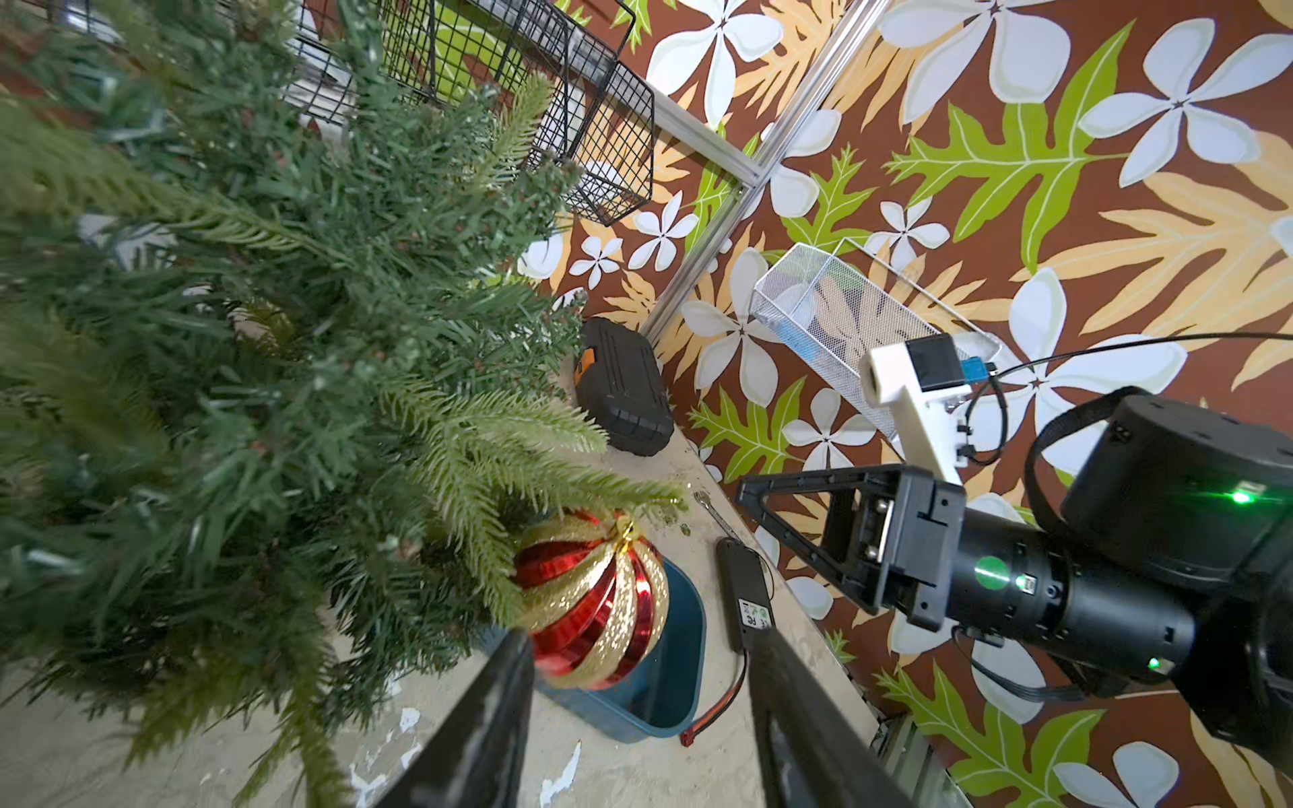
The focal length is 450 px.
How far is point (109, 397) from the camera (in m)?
0.16
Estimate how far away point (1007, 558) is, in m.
0.22
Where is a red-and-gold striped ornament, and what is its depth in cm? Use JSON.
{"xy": [590, 570], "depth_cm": 18.4}
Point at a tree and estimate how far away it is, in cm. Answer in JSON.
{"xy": [285, 427], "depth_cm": 11.5}
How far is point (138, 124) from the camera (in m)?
0.12
